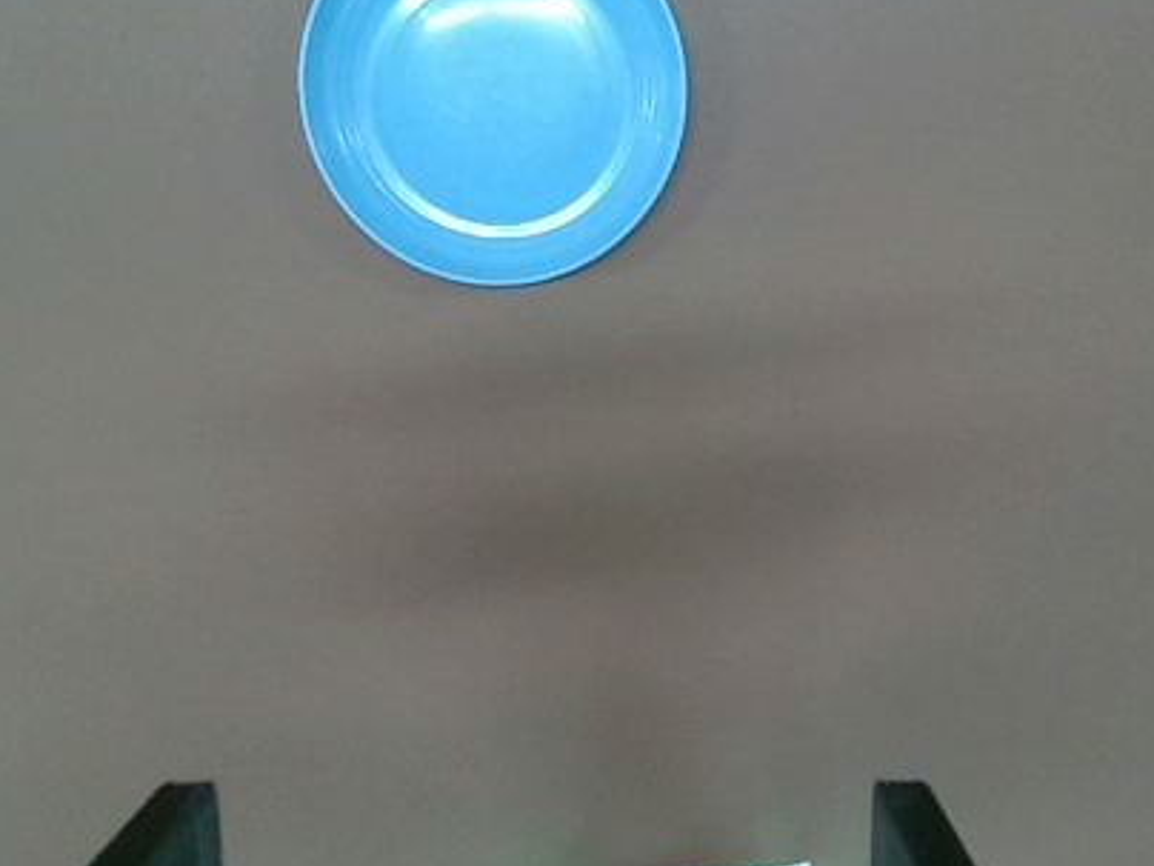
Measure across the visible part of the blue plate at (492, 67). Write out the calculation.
True size ≈ 19.8 cm
Edges: (301, 87), (686, 87)
Apparent size = 686 − 301 = 385 px
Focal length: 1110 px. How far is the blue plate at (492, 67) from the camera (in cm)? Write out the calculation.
Distance = focal length × true size ÷ apparent size = 1110 × 19.8 ÷ 385 = 57.1 cm
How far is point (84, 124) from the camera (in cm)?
58.6
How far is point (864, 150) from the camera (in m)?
0.60
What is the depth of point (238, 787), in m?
0.70
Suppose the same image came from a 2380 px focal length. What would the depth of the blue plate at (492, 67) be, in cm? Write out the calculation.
Distance = focal length × true size ÷ apparent size = 2380 × 19.8 ÷ 385 = 122.4 cm
